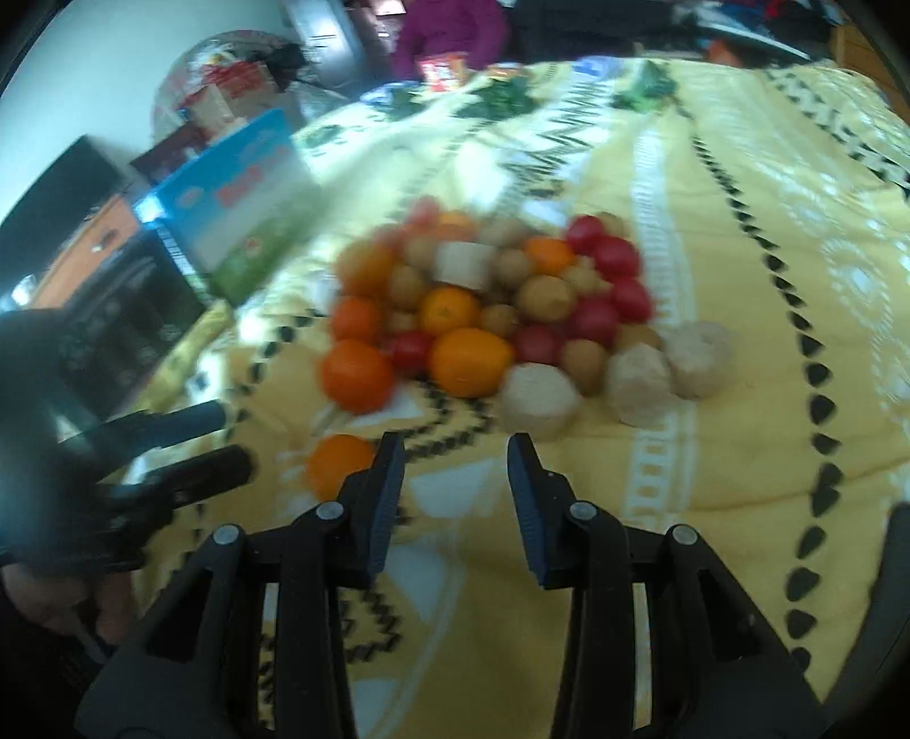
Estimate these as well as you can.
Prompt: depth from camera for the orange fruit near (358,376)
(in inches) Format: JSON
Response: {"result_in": 7}

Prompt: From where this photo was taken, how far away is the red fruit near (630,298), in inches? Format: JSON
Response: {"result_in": 6}

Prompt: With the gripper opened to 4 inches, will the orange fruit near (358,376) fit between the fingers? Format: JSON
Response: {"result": true}

